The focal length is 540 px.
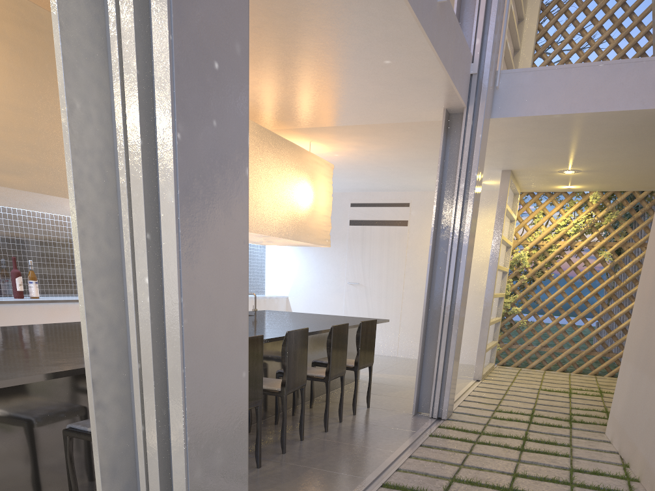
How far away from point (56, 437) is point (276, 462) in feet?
2.19

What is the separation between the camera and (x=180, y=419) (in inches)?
24.8

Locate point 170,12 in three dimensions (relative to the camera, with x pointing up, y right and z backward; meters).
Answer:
(0.21, -0.16, -0.66)

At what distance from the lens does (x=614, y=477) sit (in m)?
1.65

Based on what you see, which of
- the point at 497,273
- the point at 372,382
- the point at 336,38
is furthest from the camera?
the point at 497,273

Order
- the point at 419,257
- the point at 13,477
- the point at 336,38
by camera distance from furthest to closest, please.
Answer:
the point at 419,257 > the point at 336,38 > the point at 13,477

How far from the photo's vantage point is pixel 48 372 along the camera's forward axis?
1.07 meters

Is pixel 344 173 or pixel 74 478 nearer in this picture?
pixel 74 478

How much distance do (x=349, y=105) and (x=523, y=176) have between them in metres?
1.63

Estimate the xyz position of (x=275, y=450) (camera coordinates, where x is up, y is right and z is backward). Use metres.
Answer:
(-0.67, -0.18, -1.75)

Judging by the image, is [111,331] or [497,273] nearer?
[111,331]

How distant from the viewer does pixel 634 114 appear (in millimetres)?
2372

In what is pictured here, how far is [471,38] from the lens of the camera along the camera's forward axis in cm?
249

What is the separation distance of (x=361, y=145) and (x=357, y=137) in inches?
6.1

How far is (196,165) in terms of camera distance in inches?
26.8

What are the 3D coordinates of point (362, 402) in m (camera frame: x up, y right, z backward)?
(-0.74, 0.18, -2.60)

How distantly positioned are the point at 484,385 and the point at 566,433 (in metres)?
1.07

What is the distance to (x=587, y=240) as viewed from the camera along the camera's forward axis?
4.07 meters

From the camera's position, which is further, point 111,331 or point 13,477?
point 13,477

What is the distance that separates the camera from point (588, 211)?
4091mm

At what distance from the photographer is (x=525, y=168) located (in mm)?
3443

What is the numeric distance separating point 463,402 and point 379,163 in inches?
59.2

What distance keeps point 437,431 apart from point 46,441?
1.47m
